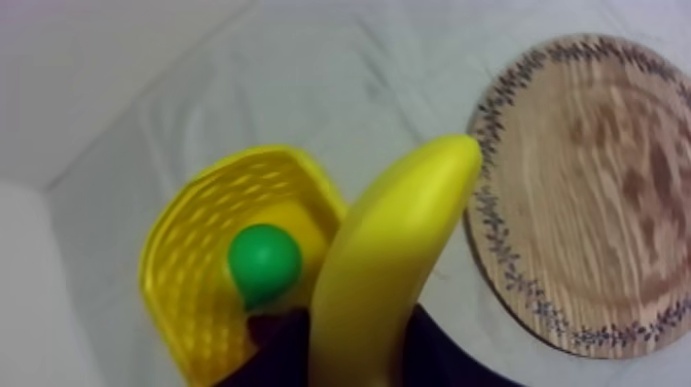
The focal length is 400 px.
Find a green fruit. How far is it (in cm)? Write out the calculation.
Pixel: (264, 261)
Opposite edges: (250, 227), (280, 297)
Size in pixels = √((280 - 250)² + (297 - 227)²) = 76 px
Actual size ≈ 6.7 cm
Distance = focal length × actual size / size in pixels = 400 × 6.7 / 76 = 35.3 cm
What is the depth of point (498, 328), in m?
0.330
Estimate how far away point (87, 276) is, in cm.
44.7
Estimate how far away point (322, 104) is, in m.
0.405
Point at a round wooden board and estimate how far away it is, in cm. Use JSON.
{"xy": [602, 197], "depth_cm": 31.9}
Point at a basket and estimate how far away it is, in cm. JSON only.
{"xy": [195, 278], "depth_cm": 33.4}
